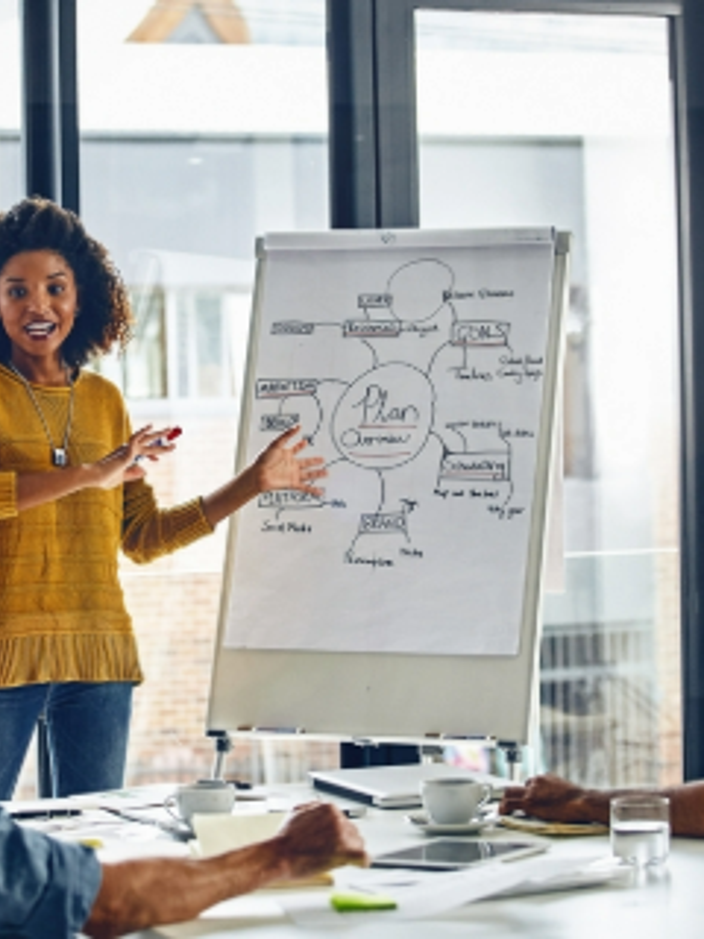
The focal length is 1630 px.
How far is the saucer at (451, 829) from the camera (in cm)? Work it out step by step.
Endpoints: (408, 820), (494, 826)
True span ≈ 11.5 cm
Apparent span = sqrt((494 - 408)^2 + (826 - 820)^2) = 86 px
Depth = focal length * true span / apparent span = 1630 * 11.5 / 86 = 218.0 cm
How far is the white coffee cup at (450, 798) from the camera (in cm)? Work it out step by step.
Endpoints: (421, 795), (488, 795)
True span ≈ 8.9 cm
Apparent span = 488 - 421 = 67 px
Depth = focal length * true span / apparent span = 1630 * 8.9 / 67 = 216.5 cm
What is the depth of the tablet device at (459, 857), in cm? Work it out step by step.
Endpoints: (379, 853), (538, 853)
True span ≈ 19.4 cm
Apparent span = 538 - 379 = 159 px
Depth = focal length * true span / apparent span = 1630 * 19.4 / 159 = 198.9 cm
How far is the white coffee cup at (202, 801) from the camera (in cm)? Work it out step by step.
Endpoints: (176, 806), (236, 790)
True span ≈ 8.2 cm
Apparent span = sqrt((236 - 176)^2 + (806 - 790)^2) = 62 px
Depth = focal length * true span / apparent span = 1630 * 8.2 / 62 = 215.6 cm
